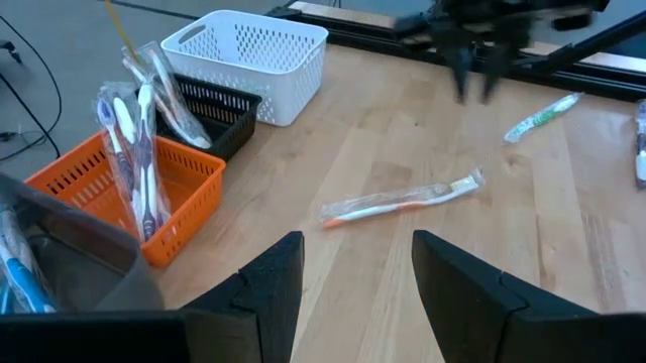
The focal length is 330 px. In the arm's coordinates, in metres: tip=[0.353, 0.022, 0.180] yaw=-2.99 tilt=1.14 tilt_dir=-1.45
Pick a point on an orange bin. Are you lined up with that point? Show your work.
Orange bin: at (77, 180)
Spot straight below the gripper: below the picture
Offset right in the picture ≈ -0.257 m
Offset up in the picture ≈ 0.175 m
Picture right, in the arm's axes = (cos(yaw), sin(yaw)) = (cos(-2.99), sin(-2.99)) = (-0.989, -0.151)
Picture up, in the arm's axes = (-sin(yaw), cos(yaw)) = (0.151, -0.989)
Move = offset right × picture right + offset up × picture up = -0.257 × (-0.989, -0.151) + 0.175 × (0.151, -0.989) = (0.281, -0.134) m
Goal = tip + move = (0.353, 0.022) + (0.281, -0.134) = (0.634, -0.112) m
Distance to move = √(0.281² + (-0.134)²) = 0.311 m
Lined up (within 0.02 m)? 0.311 ≥ 0.02, so no
